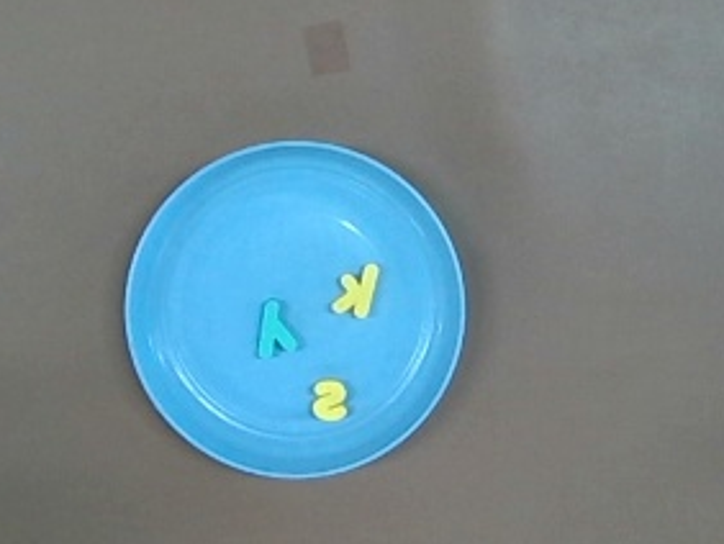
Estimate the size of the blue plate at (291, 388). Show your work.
Real size ≈ 19.7 cm
Opposite edges: (127, 309), (463, 309)
Size in pixels = 463 − 127 = 336 px
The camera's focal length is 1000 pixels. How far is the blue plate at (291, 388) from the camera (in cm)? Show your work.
Depth = focal length × real size ÷ size in pixels = 1000 × 19.7 ÷ 336 = 58.6 cm
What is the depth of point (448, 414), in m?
0.611
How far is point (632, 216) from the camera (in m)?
0.607
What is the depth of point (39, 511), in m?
0.608
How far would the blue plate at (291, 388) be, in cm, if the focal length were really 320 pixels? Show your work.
Depth = focal length × real size ÷ size in pixels = 320 × 19.7 ÷ 336 = 18.8 cm
